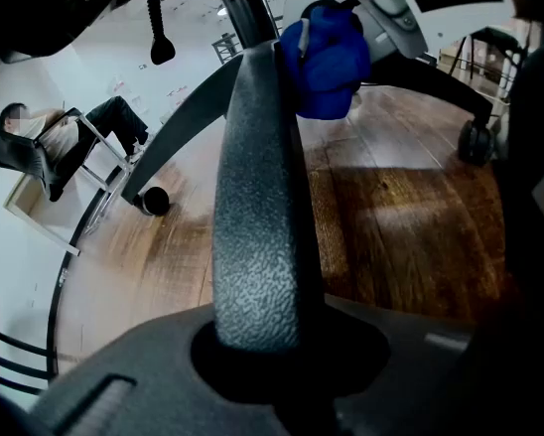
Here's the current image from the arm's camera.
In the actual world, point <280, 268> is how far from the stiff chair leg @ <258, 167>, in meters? Estimated: 0.064 m.
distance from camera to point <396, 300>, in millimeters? Around 92 mm.
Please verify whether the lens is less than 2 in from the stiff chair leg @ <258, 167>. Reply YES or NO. NO.
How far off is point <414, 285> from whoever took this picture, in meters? Somewhere near 0.091 m.
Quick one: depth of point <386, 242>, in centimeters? Point <386, 242> sits about 12.0 cm away.
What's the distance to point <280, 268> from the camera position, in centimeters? The depth is 7.6 cm.
